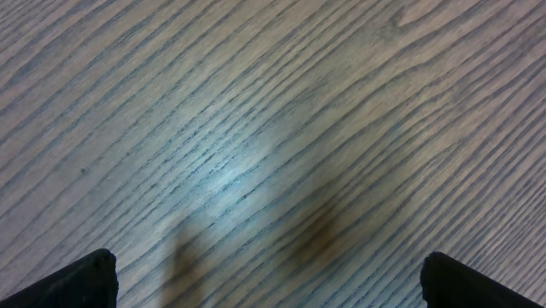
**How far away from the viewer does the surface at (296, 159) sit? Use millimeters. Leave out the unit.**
150

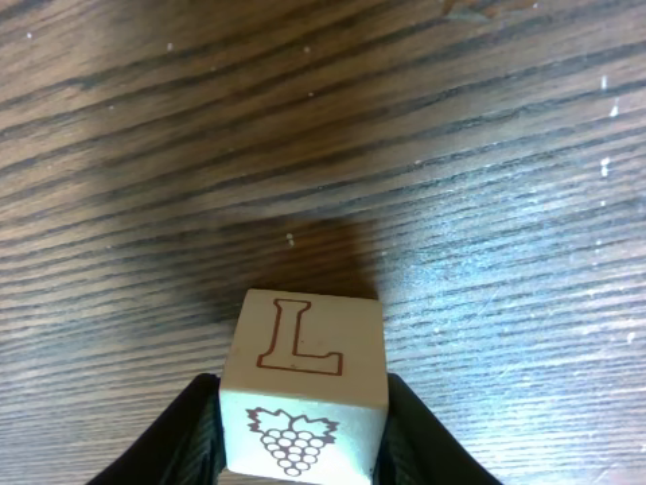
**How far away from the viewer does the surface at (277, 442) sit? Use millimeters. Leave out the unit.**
85

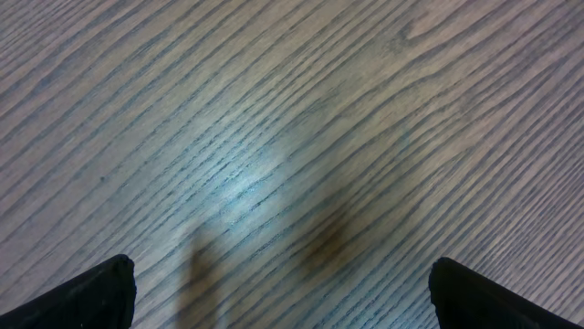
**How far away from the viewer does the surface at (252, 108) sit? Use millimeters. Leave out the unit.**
158

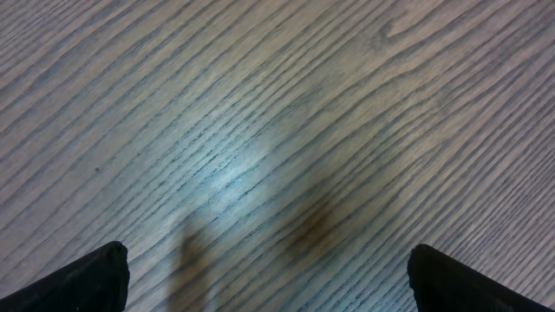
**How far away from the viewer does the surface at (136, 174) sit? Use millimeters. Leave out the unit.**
152

